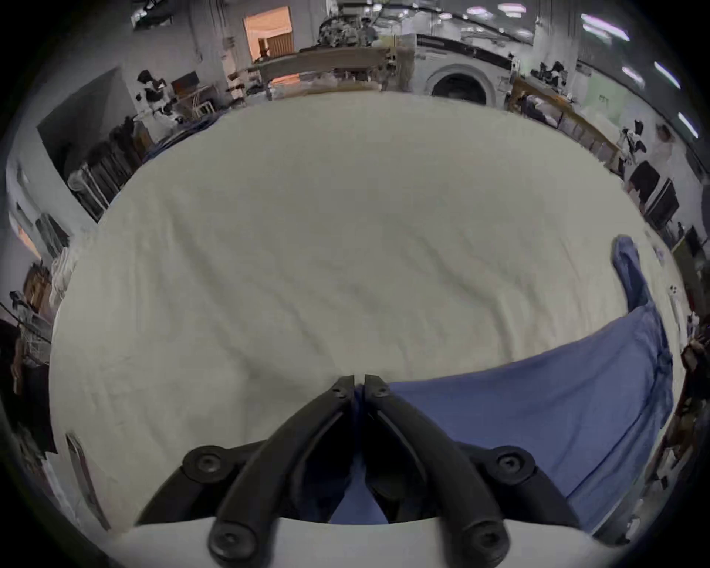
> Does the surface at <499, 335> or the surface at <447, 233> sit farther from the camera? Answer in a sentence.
Comparing the surface at <447, 233> and the surface at <499, 335>, the more distant object is the surface at <447, 233>.
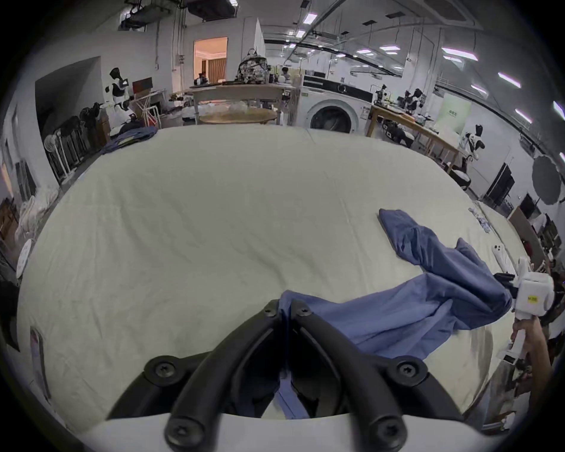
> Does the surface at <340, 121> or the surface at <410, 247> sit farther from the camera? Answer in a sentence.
Comparing the surface at <410, 247> and the surface at <340, 121>, the more distant object is the surface at <340, 121>.
